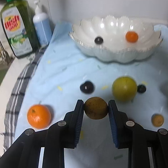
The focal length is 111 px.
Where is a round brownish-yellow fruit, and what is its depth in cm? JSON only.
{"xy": [96, 108], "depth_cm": 10.8}
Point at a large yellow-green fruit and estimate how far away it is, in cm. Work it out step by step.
Pixel: (124, 88)
Endpoints: (111, 89), (137, 89)
Span in the image = 137 − 111 = 26 px
Real span ≈ 4.6 cm
Depth = focal length × real span ÷ span in the image = 111 × 4.6 ÷ 26 = 19.6 cm
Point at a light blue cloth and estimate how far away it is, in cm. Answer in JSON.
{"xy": [64, 69], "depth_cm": 27.9}
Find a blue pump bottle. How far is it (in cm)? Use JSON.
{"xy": [42, 26], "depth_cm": 33.3}
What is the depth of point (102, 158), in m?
0.133
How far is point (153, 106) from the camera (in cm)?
19.0
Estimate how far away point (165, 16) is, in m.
0.448
